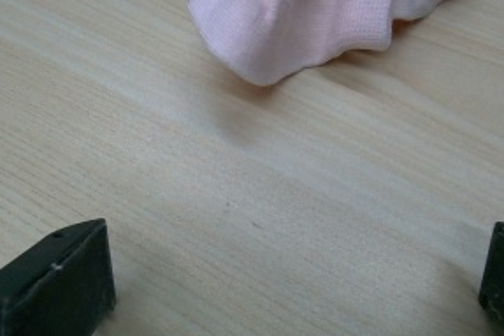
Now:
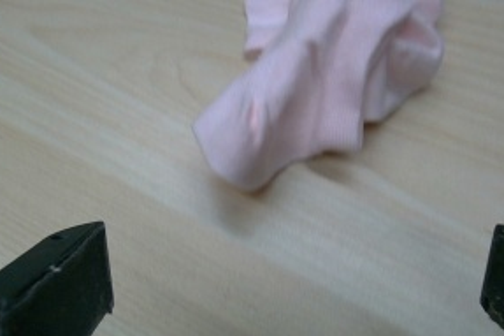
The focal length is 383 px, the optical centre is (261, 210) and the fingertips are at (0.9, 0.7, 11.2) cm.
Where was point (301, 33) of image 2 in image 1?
out of view
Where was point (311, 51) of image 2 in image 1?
out of view
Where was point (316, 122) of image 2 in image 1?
[336, 15]
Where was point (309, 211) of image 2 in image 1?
[324, 121]
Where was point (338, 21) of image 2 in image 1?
out of view
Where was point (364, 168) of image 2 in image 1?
[389, 77]
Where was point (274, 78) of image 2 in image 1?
out of view
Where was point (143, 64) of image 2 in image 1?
out of view
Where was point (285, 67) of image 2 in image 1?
out of view
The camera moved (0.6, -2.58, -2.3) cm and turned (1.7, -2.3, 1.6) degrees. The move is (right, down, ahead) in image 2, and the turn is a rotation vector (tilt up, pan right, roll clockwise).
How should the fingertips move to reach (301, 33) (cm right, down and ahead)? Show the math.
In image 1: out of view, so can't triangulate
Depth by eye ≈ 13.5 cm
Right of the camera = (x - centre x) · depth / focal length = (301 - 261) · 13.5 / 383 = 1.4 cm
Down from the camera = (y - centre y) · depth / focal length = (33 - 210) · 13.5 / 383 = -6.2 cm
From the fingertips = (right, down, depth) - fingertips = (1.4, -6.2, 13.5) - (0.9, 0.7, 11.2) = (0.5, -6.9, 2.3) cm
Between the fingers? no
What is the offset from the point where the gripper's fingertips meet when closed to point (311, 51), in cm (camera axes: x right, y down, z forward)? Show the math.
In image 1: out of view, so can't triangulate
Depth by eye ≈ 13.4 cm
Right of the camera = (x - centre x) · depth / focal length = (311 - 261) · 13.4 / 383 = 1.7 cm
Down from the camera = (y - centre y) · depth / focal length = (51 - 210) · 13.4 / 383 = -5.6 cm
From the fingertips = (right, down, depth) - fingertips = (1.7, -5.6, 13.4) - (0.9, 0.7, 11.2) = (0.8, -6.3, 2.2) cm
Between the fingers? no
